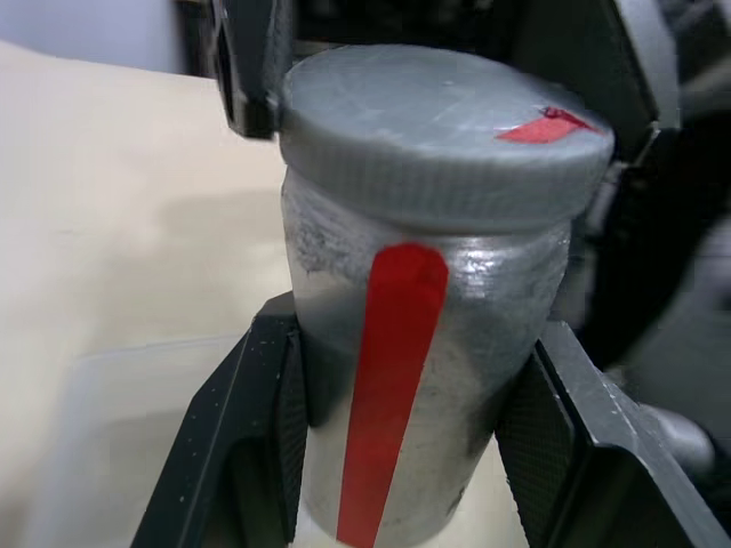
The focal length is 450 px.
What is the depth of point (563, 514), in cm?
6.1
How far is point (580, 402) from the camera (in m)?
0.06
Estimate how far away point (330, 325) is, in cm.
6.4
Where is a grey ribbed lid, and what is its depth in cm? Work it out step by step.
Position in the image: (432, 102)
Edges: (283, 116), (605, 164)
Size in the image = sqrt((605 - 283)^2 + (164 - 116)^2) = 326 px
Actual size: about 4.2 cm
Depth = focal length * actual size / size in the image = 450 * 4.2 / 326 = 5.8 cm
